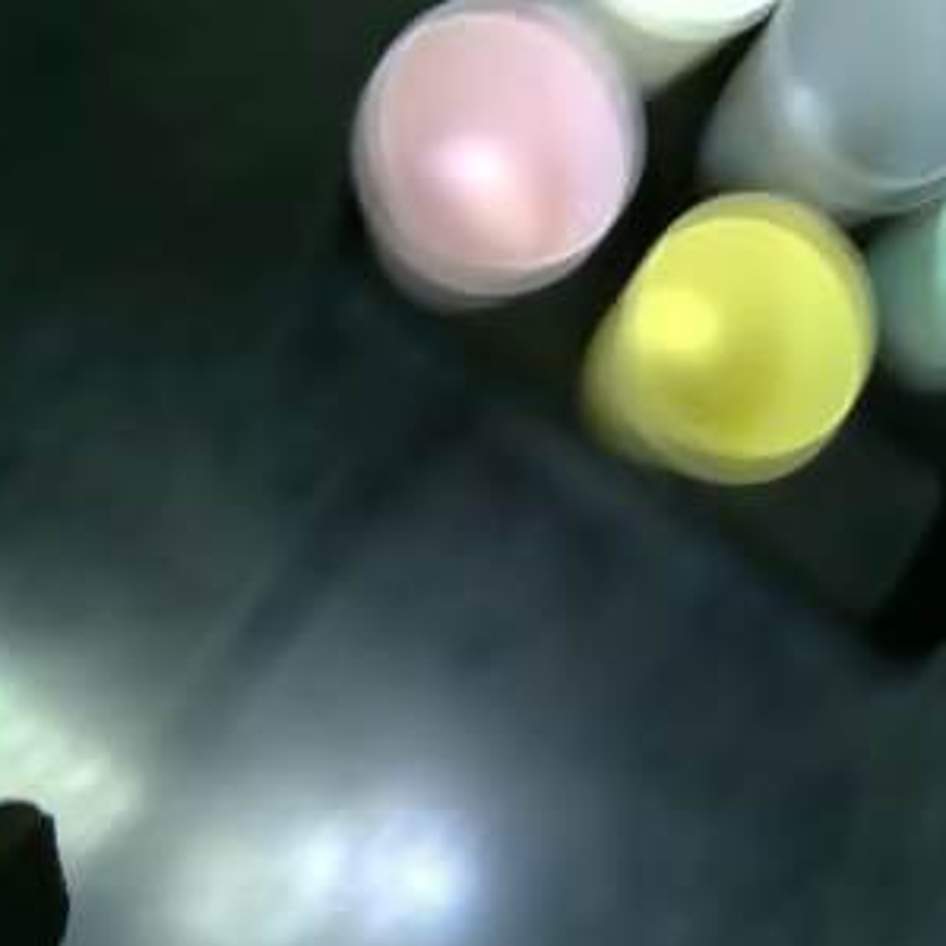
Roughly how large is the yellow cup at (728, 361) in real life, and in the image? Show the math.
Physical size ~ 8.6 cm
Edges: (663, 463), (821, 218)
Size in pixels = sqrt((821 - 663)**2 + (463 - 218)**2) = 292 px
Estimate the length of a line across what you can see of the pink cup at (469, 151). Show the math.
Physical size ~ 8.1 cm
Edges: (355, 151), (640, 151)
Size in pixels = 640 - 355 = 285 px
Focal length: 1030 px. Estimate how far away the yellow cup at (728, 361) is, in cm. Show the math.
Distance = focal length * physical size / size in pixels = 1030 * 8.6 / 292 = 30.3 cm
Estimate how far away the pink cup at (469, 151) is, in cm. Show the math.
Distance = focal length * physical size / size in pixels = 1030 * 8.1 / 285 = 29.3 cm
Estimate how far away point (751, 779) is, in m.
0.403
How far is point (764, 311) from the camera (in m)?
0.311
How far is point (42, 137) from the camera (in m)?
0.346
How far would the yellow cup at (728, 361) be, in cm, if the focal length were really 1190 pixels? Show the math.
Distance = focal length * physical size / size in pixels = 1190 * 8.6 / 292 = 35.0 cm
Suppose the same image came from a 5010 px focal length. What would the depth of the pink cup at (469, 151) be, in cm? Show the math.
Distance = focal length * physical size / size in pixels = 5010 * 8.1 / 285 = 142.4 cm
